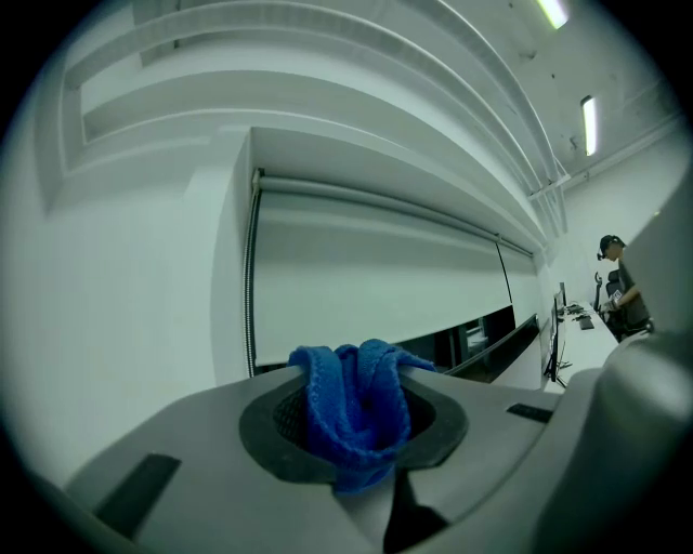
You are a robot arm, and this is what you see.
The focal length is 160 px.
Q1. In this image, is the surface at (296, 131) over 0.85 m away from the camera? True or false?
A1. False

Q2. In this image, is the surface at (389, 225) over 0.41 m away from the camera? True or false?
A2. True

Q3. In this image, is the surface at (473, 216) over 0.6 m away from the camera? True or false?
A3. True

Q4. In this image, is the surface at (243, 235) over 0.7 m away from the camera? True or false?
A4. False

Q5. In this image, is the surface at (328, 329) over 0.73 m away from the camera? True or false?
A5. False

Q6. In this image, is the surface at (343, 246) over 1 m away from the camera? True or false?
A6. False

